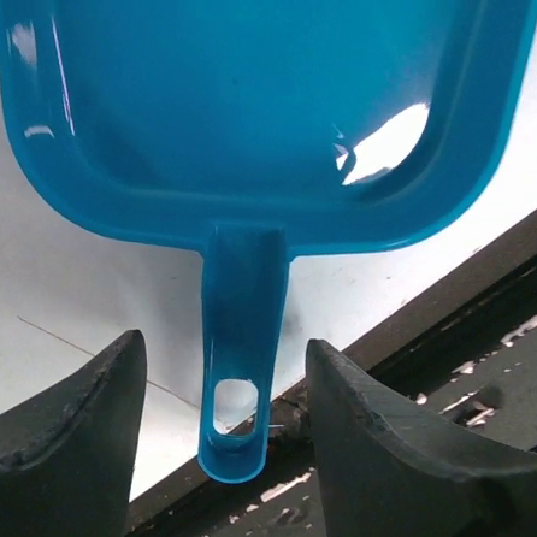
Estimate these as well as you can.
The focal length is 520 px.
fingertips to the blue dustpan, forward component along the approach axis only?
1. 11.8 cm
2. 4.2 cm
3. 7.1 cm
2

Does the extended centerline of the gripper come within 4 cm of the blue dustpan?
1. No
2. Yes
1

